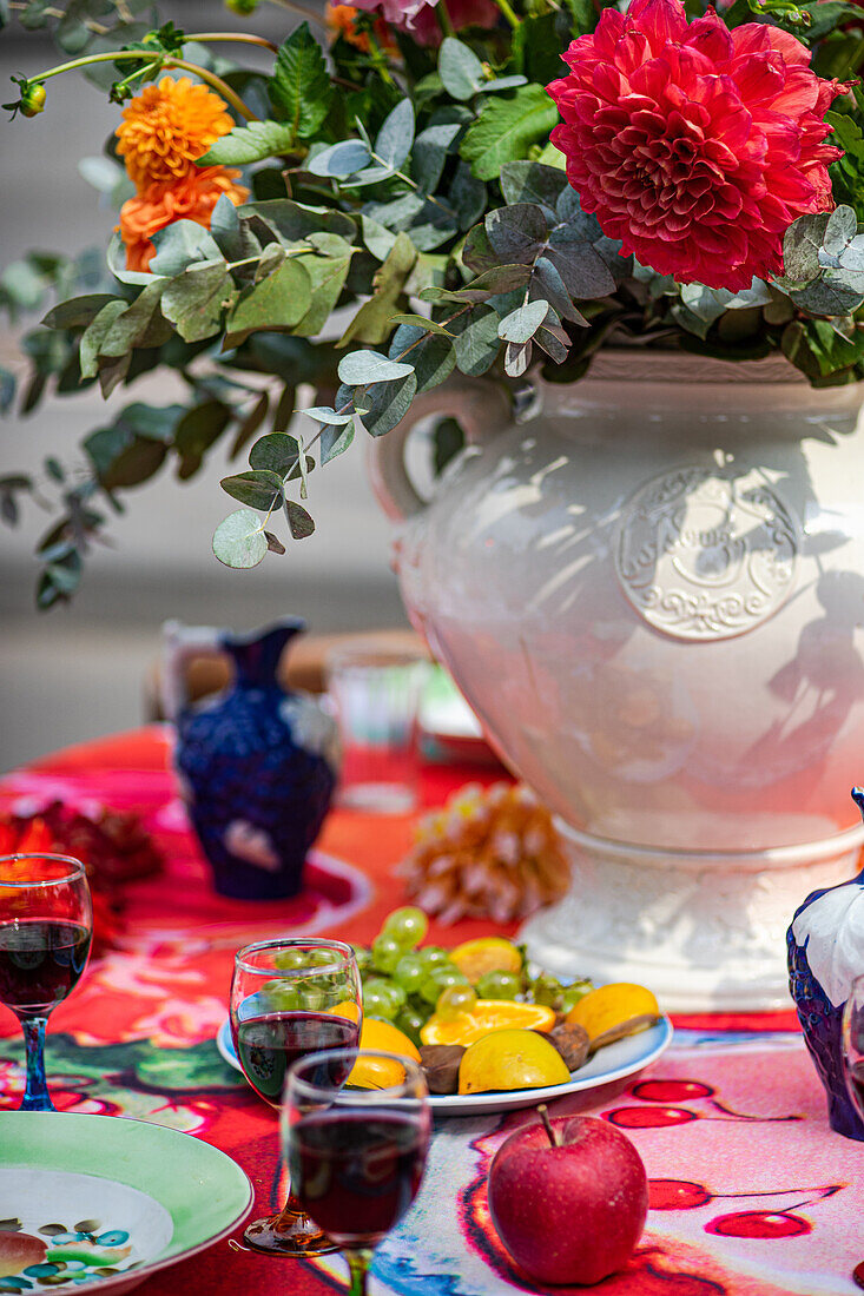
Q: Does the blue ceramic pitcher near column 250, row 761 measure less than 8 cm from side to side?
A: nope
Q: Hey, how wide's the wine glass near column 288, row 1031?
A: Maybe 5.7 cm.
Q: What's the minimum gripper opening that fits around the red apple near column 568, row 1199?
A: Close to 7.4 cm.
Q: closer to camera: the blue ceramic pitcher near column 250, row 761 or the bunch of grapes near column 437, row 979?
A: I'd say the bunch of grapes.
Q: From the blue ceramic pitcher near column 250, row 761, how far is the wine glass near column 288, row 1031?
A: Approximately 49.0 cm.
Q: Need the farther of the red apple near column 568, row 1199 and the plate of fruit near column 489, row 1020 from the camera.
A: The plate of fruit is farther.
